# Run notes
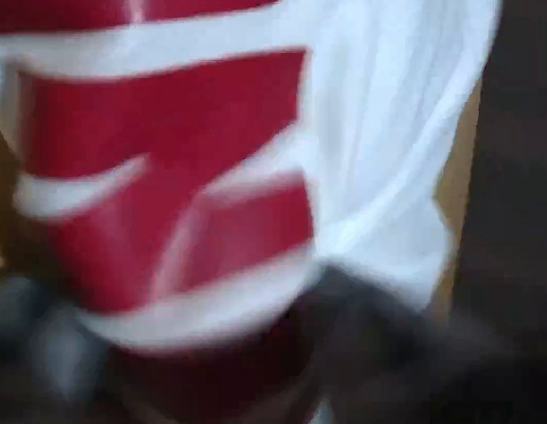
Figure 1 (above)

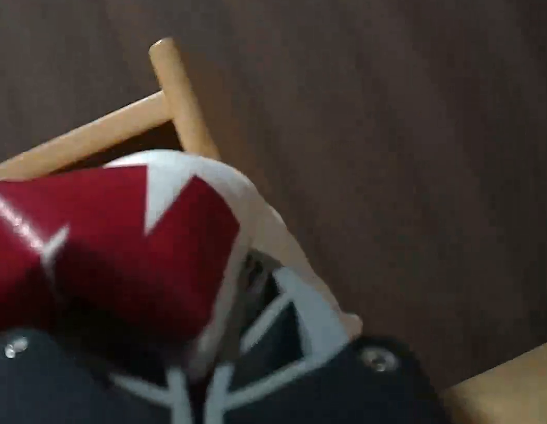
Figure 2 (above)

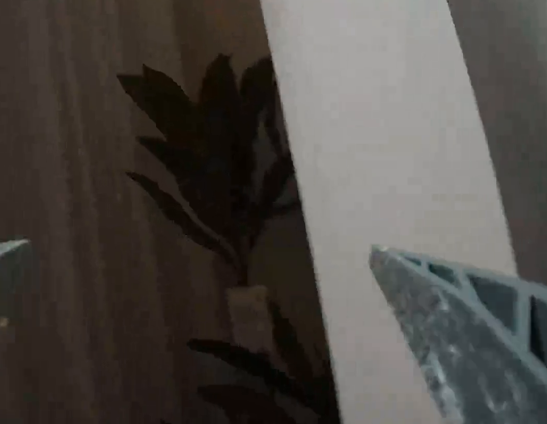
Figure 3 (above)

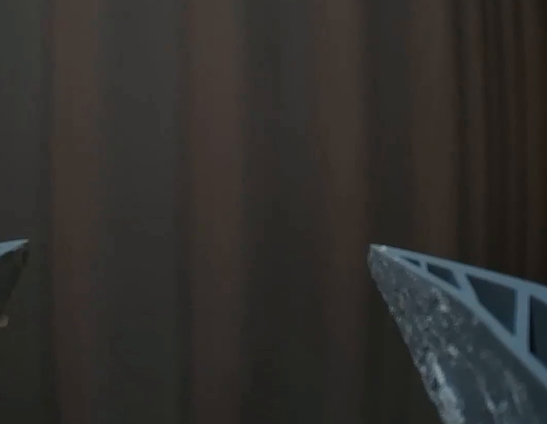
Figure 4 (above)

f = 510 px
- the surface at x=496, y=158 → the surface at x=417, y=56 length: 24.4 cm
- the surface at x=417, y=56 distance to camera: 88.6 cm
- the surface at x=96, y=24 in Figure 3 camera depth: 115.9 cm
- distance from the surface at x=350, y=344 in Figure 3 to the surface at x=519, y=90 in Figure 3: 32.8 cm
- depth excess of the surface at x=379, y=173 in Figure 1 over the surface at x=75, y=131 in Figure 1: 5.9 cm
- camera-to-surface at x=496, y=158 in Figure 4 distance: 95.8 cm
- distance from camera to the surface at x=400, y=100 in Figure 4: 89.6 cm
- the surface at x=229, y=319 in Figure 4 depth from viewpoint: 87.3 cm
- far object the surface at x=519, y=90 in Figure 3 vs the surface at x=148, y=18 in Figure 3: the surface at x=148, y=18 in Figure 3
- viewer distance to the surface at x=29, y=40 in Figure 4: 75.4 cm
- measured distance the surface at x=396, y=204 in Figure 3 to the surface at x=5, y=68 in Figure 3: 88.7 cm
